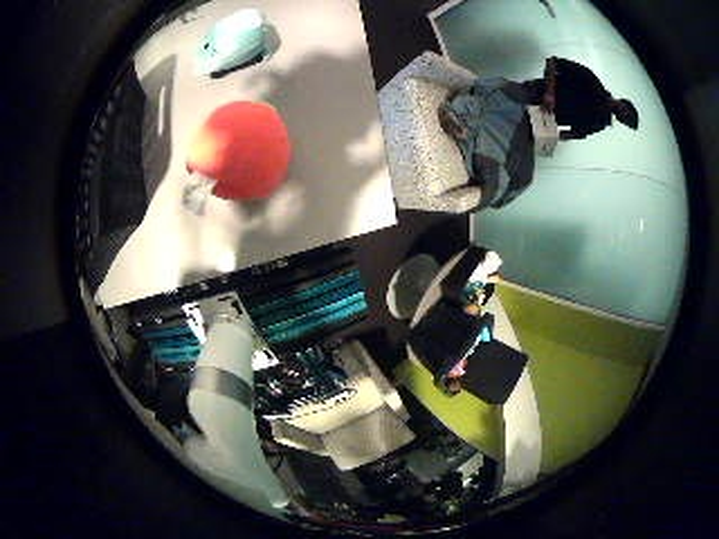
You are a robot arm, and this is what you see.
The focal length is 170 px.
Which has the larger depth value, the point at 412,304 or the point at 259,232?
The point at 412,304
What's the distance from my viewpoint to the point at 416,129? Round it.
Approx. 74 cm
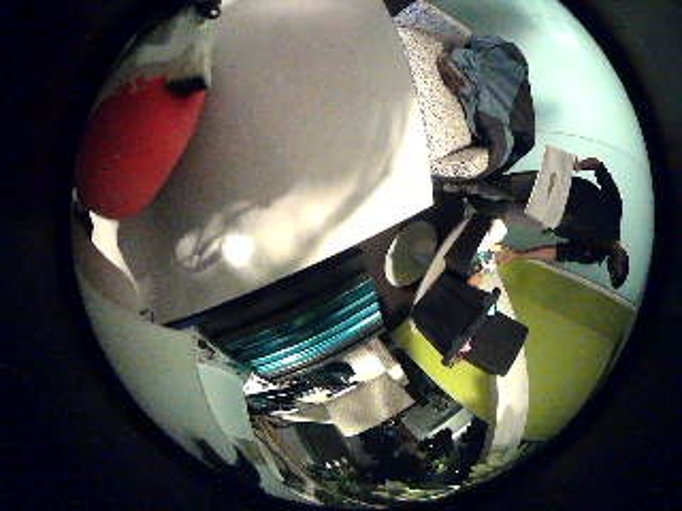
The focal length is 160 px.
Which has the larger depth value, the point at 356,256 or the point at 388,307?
The point at 388,307
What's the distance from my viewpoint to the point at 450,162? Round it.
Approx. 59 cm
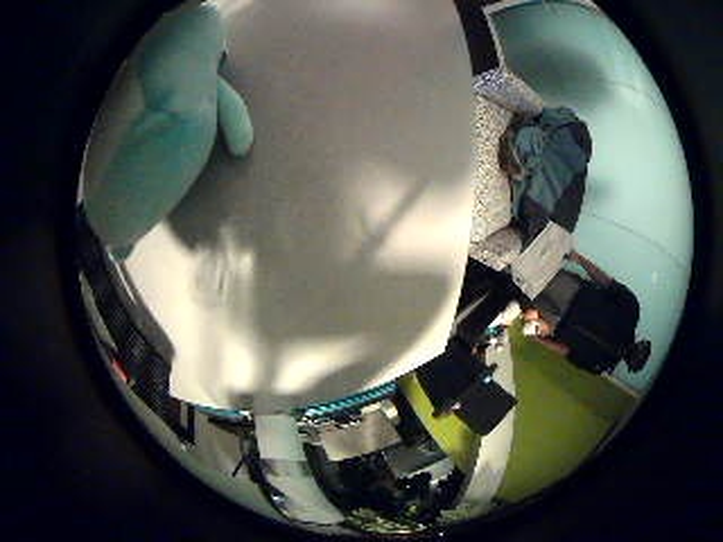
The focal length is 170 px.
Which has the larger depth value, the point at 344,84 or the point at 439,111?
The point at 439,111
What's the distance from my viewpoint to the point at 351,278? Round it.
Approx. 13 cm
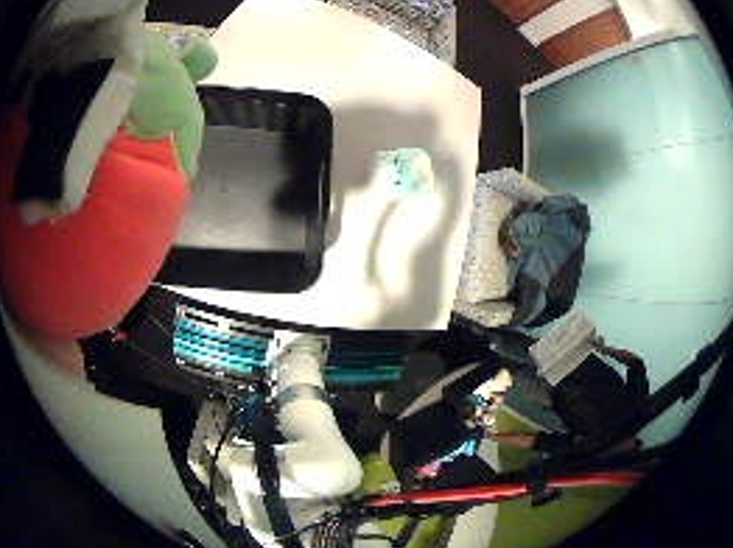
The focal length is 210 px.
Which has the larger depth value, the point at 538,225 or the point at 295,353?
The point at 538,225
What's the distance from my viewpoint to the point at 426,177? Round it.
Approx. 38 cm
